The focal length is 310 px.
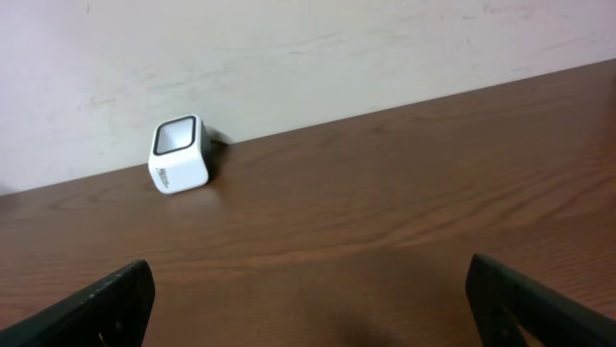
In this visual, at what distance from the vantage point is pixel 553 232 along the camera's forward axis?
0.936 feet

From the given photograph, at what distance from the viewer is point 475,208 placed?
33.3 centimetres

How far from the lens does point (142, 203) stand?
20.01 inches

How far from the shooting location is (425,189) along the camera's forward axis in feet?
1.241

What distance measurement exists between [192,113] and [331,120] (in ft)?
0.863

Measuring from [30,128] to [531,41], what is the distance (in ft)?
3.092

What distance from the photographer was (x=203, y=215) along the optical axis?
441mm

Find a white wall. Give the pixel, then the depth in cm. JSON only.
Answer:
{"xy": [290, 48], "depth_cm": 53.1}

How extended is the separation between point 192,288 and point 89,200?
36.8 centimetres

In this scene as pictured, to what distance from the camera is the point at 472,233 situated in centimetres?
30.6

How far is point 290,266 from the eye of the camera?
32.4cm

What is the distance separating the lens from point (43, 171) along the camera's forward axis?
65.1 centimetres

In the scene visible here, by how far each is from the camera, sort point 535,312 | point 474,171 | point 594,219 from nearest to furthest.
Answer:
point 535,312 → point 594,219 → point 474,171

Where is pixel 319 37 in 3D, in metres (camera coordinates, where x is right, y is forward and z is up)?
(0.023, 0.522, 0.226)

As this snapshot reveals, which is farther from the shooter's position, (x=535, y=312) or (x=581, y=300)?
(x=581, y=300)

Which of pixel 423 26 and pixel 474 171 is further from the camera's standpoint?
pixel 423 26

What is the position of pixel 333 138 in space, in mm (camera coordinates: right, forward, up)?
(50, 553, 60)

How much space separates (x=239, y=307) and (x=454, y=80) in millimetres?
522
